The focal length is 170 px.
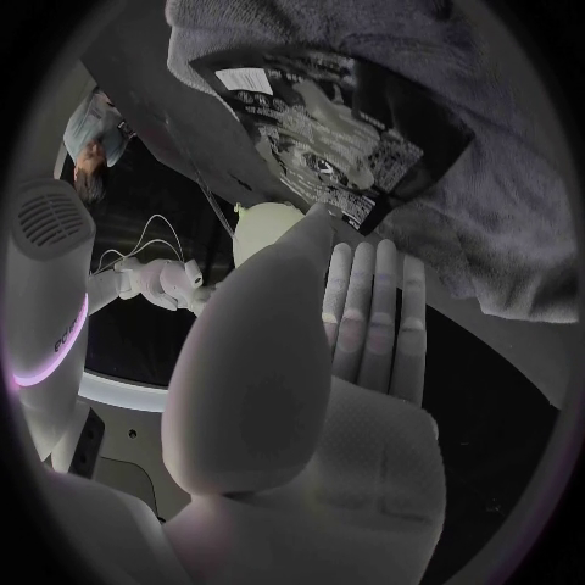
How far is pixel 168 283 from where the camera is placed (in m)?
0.331

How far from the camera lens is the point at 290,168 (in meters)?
0.141

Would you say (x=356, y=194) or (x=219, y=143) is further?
(x=219, y=143)

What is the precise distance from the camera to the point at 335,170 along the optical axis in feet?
0.358

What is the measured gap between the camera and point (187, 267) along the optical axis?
34.2 centimetres

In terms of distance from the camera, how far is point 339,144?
8.4cm

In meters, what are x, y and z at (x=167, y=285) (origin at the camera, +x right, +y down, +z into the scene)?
(-0.308, -0.015, 0.331)

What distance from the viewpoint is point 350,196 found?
0.129 m

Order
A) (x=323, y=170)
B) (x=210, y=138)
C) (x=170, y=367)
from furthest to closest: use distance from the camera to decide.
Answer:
(x=170, y=367), (x=210, y=138), (x=323, y=170)

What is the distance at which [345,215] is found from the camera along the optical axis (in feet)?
0.542

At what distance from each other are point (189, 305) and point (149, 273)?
165 mm

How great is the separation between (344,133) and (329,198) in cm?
7.9

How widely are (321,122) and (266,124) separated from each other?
0.048 metres

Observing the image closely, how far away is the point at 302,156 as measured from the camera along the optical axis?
0.378 feet

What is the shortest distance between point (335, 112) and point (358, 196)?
0.216 feet

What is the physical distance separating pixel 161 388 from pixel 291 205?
6.410 feet

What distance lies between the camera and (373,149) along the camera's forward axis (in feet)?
0.235

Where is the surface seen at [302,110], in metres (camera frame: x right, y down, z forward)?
(0.004, -0.084, 0.073)

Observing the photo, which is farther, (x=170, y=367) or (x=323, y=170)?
(x=170, y=367)

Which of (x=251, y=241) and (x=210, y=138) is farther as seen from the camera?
(x=251, y=241)

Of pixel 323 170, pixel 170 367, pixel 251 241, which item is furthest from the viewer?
pixel 170 367

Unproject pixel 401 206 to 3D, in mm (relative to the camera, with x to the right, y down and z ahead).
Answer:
(74, -49, 95)

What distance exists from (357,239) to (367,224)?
8.5 centimetres
